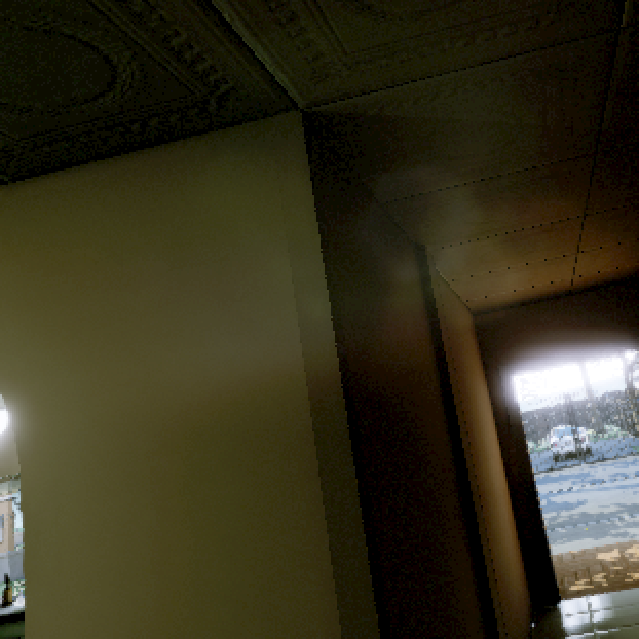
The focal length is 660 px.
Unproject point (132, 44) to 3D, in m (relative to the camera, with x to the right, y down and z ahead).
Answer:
(-0.44, -0.67, 1.66)

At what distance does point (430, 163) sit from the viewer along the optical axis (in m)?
2.59

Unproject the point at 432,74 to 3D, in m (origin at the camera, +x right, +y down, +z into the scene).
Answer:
(0.34, -0.75, 1.92)

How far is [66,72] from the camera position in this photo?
1.76m

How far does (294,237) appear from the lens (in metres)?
2.01

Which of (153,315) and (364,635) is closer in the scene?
(364,635)

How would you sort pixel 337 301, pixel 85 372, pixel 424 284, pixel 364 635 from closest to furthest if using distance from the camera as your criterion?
pixel 364 635, pixel 337 301, pixel 85 372, pixel 424 284

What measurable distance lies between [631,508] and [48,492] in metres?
16.1

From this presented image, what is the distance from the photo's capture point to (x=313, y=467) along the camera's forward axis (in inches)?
74.8

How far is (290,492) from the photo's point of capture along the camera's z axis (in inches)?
75.3

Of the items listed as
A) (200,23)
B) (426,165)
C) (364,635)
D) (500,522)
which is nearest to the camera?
(200,23)

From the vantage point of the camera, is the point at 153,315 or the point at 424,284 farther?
the point at 424,284

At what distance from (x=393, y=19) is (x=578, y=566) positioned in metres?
7.12

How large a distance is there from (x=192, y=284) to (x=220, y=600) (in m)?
0.89

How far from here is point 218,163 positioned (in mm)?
2126

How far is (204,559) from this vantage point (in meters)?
1.97

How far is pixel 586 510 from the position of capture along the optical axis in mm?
16454

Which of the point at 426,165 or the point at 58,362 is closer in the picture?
the point at 58,362

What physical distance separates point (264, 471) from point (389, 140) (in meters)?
1.20

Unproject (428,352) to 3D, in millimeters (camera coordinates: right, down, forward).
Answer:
(582, 167, 3424)

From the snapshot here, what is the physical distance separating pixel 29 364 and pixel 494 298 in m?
4.41

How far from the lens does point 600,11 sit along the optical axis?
165cm

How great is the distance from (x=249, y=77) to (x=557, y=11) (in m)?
0.87
